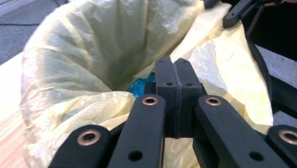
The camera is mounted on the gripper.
From the camera's point of view, which is nearer: pixel (157,23) or pixel (43,2)? -> pixel (157,23)
need distance pixel (11,12) to pixel (157,23)
Use m. No need to be exact. -> 1.7 m
For this image, determine the depth of pixel (14,37). Use m. No need to be exact. -> 1.4 m
Compared with pixel (24,8), is pixel (4,149) farther from the camera? Reply YES or NO. -> NO
Guess how far pixel (8,151) is from the lens. Use m. No need to be exact. -> 0.4 m
Depth reading at pixel (11,12)? Use m. No need to be exact. -> 1.5 m
